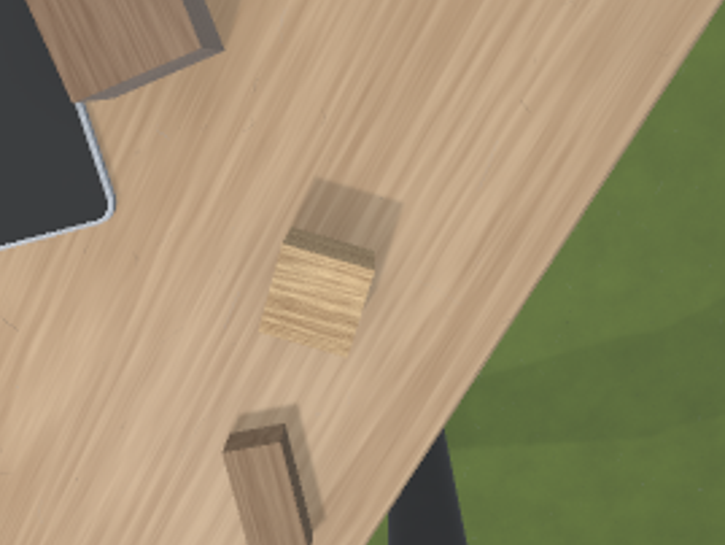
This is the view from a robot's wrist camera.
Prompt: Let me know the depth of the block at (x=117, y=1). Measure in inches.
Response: 13.0 inches

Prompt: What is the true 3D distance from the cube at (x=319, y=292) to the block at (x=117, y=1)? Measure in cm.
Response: 13.8 centimeters

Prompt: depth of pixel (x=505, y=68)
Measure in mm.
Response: 388 millimeters

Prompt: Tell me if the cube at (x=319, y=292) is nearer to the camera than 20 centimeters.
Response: No

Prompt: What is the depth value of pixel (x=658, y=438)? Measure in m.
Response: 1.335 meters

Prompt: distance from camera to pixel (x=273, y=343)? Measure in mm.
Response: 416 millimeters

